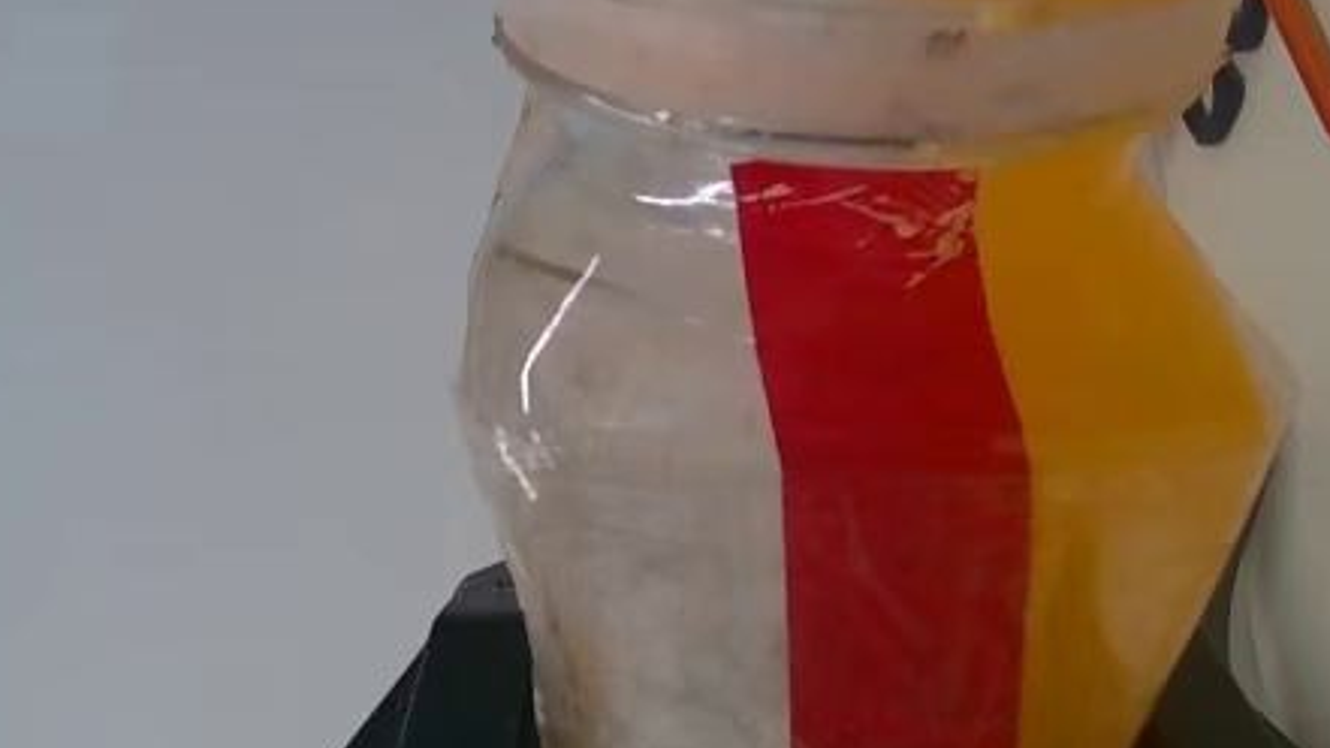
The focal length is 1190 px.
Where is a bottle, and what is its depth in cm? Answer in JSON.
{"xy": [870, 221], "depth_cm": 5.9}
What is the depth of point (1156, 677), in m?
0.064
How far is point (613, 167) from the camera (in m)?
0.062
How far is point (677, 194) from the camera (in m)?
0.061
